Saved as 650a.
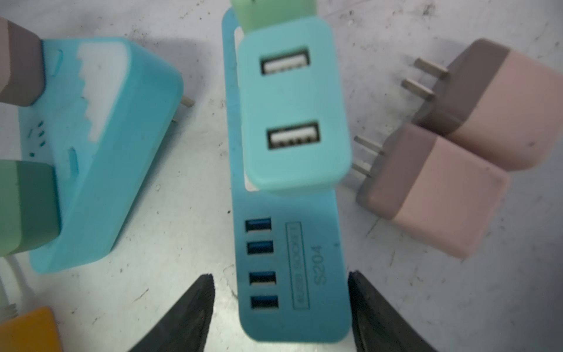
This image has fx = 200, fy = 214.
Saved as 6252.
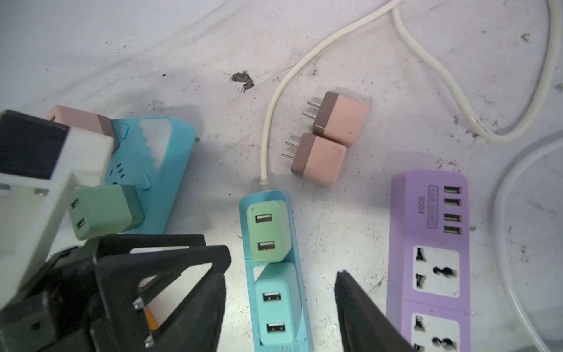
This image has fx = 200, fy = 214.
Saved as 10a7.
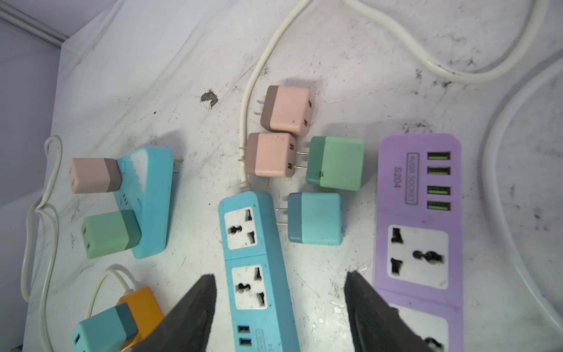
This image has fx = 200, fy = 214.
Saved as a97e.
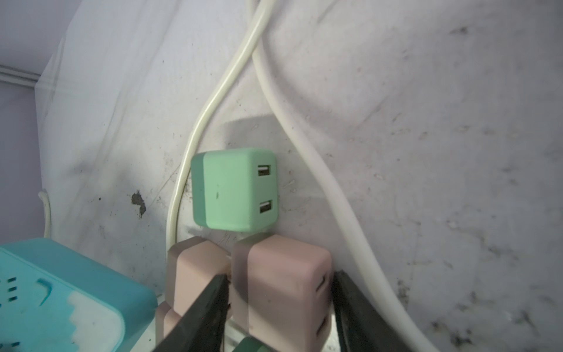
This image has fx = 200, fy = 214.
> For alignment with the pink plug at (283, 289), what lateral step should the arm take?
0.3 cm to the right
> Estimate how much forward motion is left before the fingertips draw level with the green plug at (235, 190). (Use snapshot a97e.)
2.6 cm
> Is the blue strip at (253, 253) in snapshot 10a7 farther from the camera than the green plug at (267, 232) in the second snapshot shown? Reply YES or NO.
YES
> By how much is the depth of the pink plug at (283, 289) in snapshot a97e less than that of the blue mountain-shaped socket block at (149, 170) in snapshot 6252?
12.3 cm
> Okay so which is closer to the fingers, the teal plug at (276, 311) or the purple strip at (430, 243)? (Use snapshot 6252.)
the teal plug
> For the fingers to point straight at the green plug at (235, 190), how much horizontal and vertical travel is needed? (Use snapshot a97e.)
2.1 cm to the left; 3.3 cm up
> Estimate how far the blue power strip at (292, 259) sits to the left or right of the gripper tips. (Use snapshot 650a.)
0.7 cm to the right
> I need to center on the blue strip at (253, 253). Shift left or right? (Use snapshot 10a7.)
left
